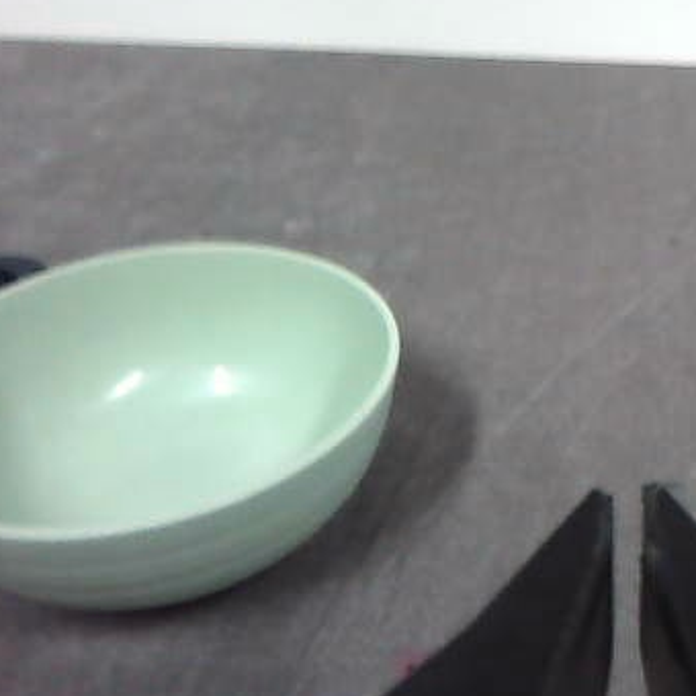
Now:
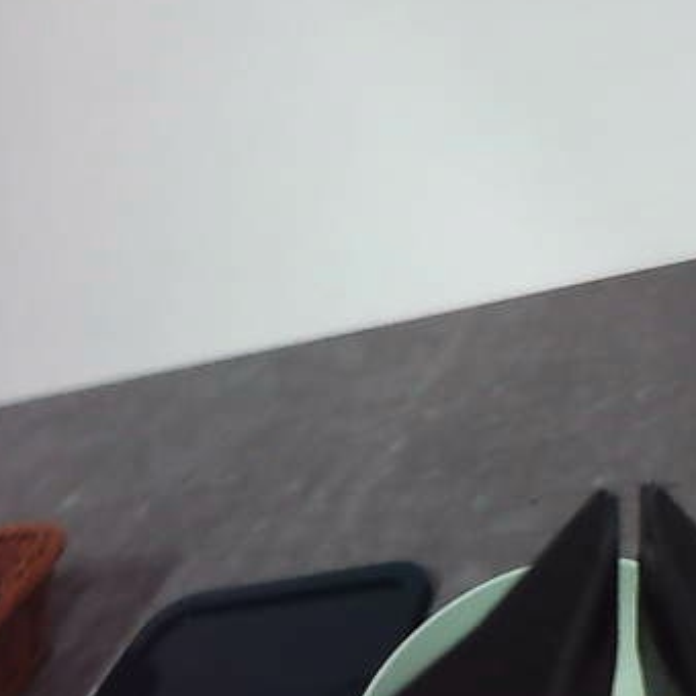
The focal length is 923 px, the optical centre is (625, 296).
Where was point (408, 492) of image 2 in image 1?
[48, 199]
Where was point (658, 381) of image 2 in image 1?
[382, 151]
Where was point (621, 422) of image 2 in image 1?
[330, 178]
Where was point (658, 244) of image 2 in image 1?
[412, 29]
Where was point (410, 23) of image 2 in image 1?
out of view
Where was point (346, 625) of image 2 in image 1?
out of view
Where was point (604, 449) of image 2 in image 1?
[305, 197]
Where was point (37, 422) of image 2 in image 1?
out of view
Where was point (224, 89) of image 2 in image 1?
out of view
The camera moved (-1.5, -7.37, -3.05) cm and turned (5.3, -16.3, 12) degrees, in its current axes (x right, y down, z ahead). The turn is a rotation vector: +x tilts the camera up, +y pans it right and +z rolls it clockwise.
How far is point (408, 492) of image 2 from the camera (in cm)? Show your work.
In image 1: (48, 199)
Lens distortion: small
Without the rotation = (48, 199) rotated by (-5.3, 16.3, -12) degrees = (366, 373)
Disparity in y = 373 - 492 = -119 px
Pixels from centre = 373 - 296 = 77 px
Depth = (focal length * move down - pixels from centre * move ahead) / disparity = (923 * (-7.37) - 77 * (-3.05)) / (-119) = (-6802.51 - (-234.85)) / (-119) = -6567.66 / (-119) = 55.2 cm
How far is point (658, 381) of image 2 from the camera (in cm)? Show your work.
In image 1: (382, 151)
Lens distortion: small
Without the rotation = (382, 151) rotated by (-5.3, 16.3, -12) degrees = (634, 265)
Disparity in y = 265 - 381 = -116 px
Pixels from centre = 265 - 296 = -31 px
Depth = (focal length * move down - pixels from centre * move ahead) / disparity = (923 * (-7.37) - (-31) * (-3.05)) / (-116) = (-6802.51 - 94.55) / (-116) = -6897.06 / (-116) = 59.5 cm
